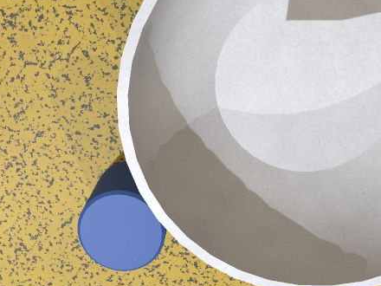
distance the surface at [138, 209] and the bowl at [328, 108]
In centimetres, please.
6.9
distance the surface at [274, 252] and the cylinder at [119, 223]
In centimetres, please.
4.8
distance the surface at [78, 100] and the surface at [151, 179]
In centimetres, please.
4.7
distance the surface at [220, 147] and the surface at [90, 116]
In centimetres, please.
4.5
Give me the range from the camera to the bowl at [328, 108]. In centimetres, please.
20.6
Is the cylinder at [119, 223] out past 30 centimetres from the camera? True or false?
false
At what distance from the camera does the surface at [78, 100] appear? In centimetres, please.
21.4
